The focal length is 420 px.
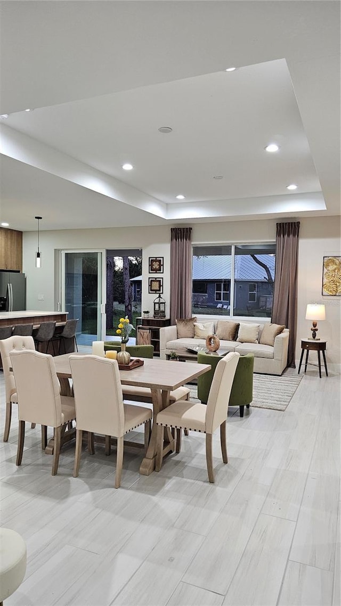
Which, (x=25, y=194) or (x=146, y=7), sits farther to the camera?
(x=25, y=194)

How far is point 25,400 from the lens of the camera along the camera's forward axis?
10.6ft

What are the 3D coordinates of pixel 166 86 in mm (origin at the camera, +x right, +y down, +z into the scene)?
(-30, -1653, 3201)

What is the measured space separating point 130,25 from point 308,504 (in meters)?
2.95

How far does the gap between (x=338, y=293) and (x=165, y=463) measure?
5.05 meters

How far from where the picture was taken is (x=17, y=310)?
9.48 m

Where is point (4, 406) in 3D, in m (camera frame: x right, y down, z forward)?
(-1.90, 1.19, 4.81)

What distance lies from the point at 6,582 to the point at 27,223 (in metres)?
7.90

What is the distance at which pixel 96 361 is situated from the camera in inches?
114

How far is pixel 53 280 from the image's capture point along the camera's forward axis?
31.8ft

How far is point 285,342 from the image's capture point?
22.2ft

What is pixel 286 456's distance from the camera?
11.5 feet

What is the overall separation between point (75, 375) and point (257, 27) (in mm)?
2342

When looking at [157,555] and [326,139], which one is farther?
[326,139]

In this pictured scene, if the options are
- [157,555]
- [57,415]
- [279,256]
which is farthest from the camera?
[279,256]

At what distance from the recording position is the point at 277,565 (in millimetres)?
2133

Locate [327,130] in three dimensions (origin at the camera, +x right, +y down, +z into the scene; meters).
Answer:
(1.21, -1.33, 3.24)

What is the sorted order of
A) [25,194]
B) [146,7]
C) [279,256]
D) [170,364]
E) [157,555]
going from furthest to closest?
[279,256] → [25,194] → [170,364] → [157,555] → [146,7]

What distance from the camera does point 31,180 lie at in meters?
5.00

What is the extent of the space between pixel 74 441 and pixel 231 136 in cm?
331

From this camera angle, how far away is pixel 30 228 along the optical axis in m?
9.38

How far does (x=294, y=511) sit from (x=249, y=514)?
30 cm

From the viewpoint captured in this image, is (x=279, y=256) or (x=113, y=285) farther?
(x=113, y=285)
